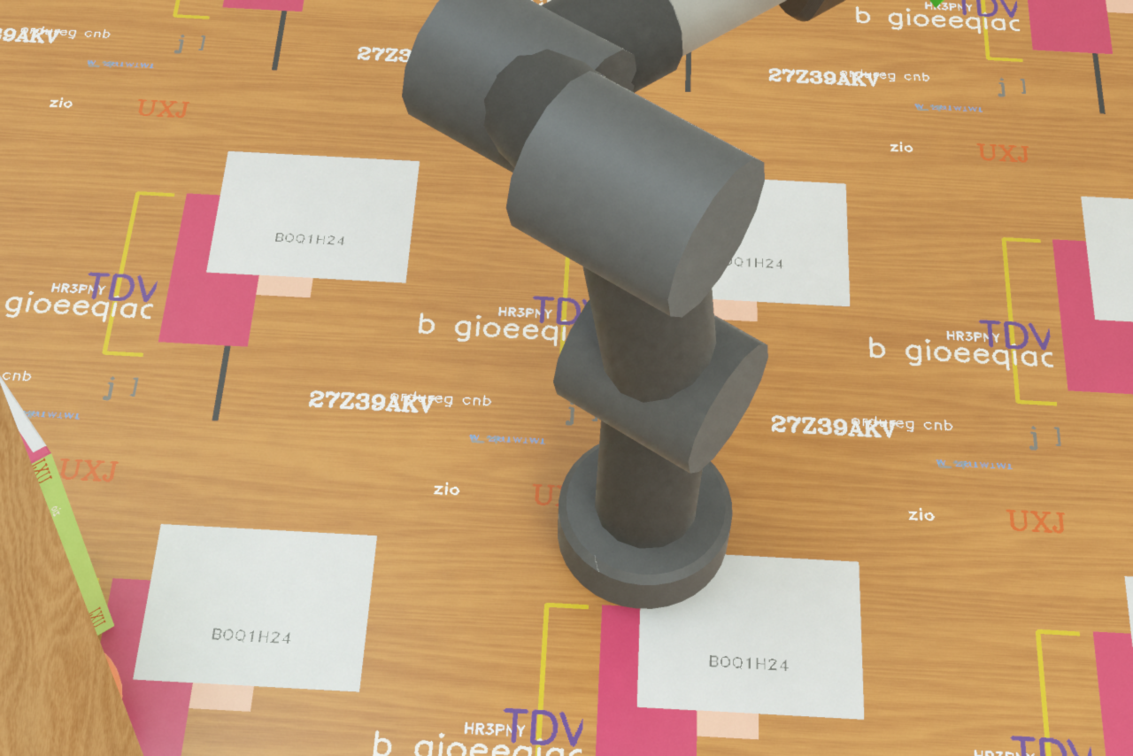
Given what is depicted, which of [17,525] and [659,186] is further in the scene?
[659,186]

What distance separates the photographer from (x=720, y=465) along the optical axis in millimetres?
1117

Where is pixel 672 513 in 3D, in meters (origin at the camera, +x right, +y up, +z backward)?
(0.053, -0.068, -1.022)

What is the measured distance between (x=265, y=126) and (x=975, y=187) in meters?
0.434

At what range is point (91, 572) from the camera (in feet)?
3.289

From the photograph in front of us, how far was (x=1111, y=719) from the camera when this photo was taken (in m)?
1.039

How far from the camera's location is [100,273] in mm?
1178

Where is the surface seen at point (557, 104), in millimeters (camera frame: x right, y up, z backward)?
(-4, 104, -775)

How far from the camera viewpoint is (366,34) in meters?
1.284

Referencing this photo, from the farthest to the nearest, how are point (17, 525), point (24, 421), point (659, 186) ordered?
point (24, 421), point (659, 186), point (17, 525)

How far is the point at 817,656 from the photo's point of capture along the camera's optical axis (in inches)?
41.53

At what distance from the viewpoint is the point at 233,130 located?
4.064 feet

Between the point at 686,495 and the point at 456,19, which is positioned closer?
the point at 456,19

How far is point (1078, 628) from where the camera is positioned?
1.067m

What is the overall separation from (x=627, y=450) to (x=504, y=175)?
0.303 meters

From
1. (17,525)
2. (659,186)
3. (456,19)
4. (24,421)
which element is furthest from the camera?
(24,421)

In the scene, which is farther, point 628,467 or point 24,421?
point 628,467

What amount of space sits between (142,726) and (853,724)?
36.0 cm

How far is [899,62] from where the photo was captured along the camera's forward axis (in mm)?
1282

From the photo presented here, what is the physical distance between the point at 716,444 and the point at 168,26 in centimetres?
52.3

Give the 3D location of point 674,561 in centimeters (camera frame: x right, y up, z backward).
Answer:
(5.5, -9.4, -104.4)

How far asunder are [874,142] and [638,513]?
0.346 metres

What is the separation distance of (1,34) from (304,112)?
0.669 ft
